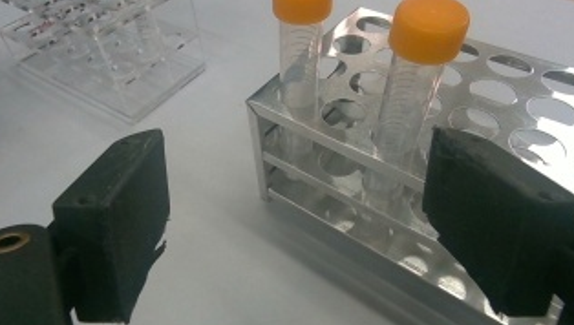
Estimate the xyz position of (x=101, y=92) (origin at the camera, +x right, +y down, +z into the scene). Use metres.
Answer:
(-0.144, -0.054, 0.299)

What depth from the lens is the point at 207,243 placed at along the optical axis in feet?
0.693

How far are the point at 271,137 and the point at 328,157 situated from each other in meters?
0.030

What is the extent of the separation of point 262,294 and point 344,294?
40 mm

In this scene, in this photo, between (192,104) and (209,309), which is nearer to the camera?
(209,309)

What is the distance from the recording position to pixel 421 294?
7.44 inches

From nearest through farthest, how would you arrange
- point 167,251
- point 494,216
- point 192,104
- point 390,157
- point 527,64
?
point 494,216
point 390,157
point 527,64
point 167,251
point 192,104

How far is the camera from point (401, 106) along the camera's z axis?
0.136m

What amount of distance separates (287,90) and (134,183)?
0.100 metres

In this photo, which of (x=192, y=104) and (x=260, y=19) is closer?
(x=192, y=104)

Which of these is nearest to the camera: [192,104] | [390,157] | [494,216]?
[494,216]

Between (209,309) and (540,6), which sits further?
(540,6)

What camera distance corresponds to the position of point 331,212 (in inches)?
8.10

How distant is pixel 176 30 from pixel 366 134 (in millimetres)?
206

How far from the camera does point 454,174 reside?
9.1 centimetres

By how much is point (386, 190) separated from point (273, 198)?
0.074m

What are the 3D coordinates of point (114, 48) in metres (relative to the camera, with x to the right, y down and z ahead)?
(-0.130, -0.086, 0.290)

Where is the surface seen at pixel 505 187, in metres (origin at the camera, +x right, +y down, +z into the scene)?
(0.042, 0.005, 0.078)

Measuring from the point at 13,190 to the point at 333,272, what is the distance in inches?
7.93

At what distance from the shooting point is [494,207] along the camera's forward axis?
8.1cm

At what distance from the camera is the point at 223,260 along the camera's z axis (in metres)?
0.205

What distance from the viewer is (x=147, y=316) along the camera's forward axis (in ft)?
0.608

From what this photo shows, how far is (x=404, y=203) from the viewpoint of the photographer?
170 mm
